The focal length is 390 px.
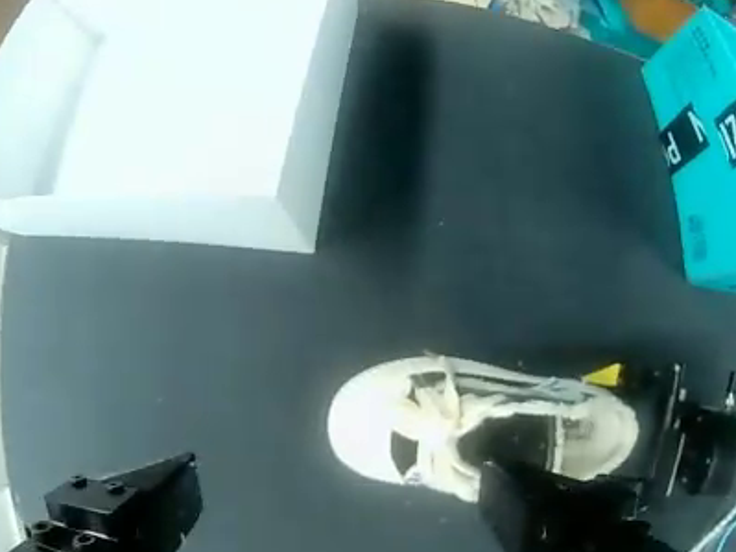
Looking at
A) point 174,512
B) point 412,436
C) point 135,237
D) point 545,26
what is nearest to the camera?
point 174,512

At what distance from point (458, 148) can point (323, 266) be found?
166 millimetres

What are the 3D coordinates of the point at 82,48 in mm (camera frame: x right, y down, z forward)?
(-375, -331, 358)

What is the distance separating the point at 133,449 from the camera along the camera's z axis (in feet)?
0.990

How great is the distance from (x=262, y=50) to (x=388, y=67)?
5.27 inches

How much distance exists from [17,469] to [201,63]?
0.543 metres

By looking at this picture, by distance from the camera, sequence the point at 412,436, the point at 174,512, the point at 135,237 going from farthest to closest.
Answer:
the point at 135,237
the point at 412,436
the point at 174,512

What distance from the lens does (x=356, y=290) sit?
1.066 feet

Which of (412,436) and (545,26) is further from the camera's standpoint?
(545,26)

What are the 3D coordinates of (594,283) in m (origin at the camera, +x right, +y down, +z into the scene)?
(0.216, 0.001, 0.327)

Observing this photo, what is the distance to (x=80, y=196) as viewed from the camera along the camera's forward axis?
0.626 feet

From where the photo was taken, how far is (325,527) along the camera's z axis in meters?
0.293

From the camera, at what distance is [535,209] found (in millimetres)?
337

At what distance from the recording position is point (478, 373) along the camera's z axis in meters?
0.282

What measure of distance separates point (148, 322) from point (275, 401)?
0.143 meters

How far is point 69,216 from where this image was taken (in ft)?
0.797

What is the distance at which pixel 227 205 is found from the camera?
0.205 meters

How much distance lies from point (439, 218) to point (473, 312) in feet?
0.280

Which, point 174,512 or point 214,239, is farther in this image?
point 214,239

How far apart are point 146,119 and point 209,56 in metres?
0.098

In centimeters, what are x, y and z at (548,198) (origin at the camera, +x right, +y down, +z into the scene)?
(17.2, -7.7, 33.9)

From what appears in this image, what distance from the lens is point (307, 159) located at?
0.249 metres

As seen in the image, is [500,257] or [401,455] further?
[500,257]
